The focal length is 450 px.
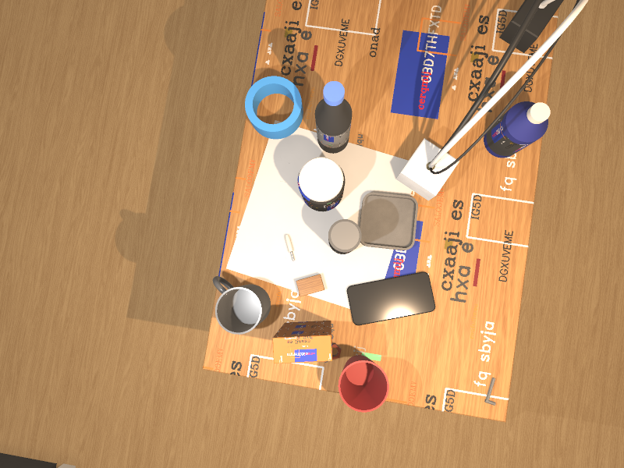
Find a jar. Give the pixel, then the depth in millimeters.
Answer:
(321, 183), 730 millimeters

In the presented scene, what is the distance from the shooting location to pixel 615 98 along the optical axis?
5.382 ft

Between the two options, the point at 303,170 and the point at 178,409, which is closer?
the point at 303,170

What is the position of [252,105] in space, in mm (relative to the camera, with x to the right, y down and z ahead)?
(-109, -234, 822)

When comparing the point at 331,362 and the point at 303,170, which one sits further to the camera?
the point at 331,362

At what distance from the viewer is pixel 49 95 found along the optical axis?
5.682 feet

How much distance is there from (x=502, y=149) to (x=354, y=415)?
1143 mm

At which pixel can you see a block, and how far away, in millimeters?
[310,285], 827 millimeters

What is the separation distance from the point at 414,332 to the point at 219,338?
1.189 feet

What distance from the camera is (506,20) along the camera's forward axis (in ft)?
2.833

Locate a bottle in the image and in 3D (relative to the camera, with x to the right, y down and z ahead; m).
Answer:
(517, 129), at (0.332, -0.170, 0.728)

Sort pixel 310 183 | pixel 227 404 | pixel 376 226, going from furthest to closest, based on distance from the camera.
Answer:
1. pixel 227 404
2. pixel 376 226
3. pixel 310 183

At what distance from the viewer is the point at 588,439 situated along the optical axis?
1.561 m

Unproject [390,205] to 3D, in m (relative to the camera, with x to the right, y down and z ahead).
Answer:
(0.147, -0.053, 0.844)

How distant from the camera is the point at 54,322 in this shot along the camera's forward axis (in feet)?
5.476

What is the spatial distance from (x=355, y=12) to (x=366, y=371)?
68.6 centimetres

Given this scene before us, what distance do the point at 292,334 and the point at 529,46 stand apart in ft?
2.208

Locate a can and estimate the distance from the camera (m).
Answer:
(344, 236), 0.712 m

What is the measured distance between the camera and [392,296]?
827mm

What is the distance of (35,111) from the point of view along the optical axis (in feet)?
5.675

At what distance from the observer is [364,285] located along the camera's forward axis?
32.69 inches
